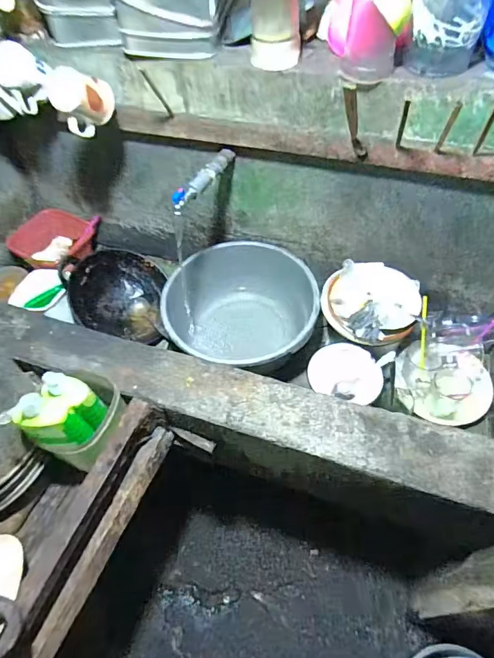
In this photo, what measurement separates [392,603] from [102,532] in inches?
40.43

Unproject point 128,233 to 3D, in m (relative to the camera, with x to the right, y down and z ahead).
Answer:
(-0.383, -0.310, 1.342)

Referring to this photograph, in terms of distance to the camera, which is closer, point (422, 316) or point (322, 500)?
point (422, 316)

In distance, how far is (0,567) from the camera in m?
0.67

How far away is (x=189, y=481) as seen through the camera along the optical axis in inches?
58.19

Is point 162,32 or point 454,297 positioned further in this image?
point 454,297

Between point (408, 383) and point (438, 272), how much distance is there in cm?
28.7

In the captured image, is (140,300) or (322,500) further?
(322,500)

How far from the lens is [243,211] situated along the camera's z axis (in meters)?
1.09

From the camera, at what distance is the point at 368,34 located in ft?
2.31

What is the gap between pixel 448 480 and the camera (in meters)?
0.71

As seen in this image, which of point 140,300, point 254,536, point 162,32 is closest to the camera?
point 162,32

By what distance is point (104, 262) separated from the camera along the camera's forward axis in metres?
1.20

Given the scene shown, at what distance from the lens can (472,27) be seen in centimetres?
67.7

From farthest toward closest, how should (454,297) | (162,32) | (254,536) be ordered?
(254,536) > (454,297) > (162,32)

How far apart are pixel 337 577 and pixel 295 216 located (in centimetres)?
114.6

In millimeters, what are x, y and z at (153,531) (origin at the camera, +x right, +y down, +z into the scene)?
(-321, 695, 1422)

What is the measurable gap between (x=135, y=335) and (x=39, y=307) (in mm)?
263

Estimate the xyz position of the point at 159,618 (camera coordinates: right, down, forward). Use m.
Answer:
(-0.274, 0.907, 1.298)

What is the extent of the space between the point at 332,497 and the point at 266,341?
653mm

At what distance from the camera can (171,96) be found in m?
0.90

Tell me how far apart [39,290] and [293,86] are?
80.8cm

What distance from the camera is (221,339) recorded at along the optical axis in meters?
1.17
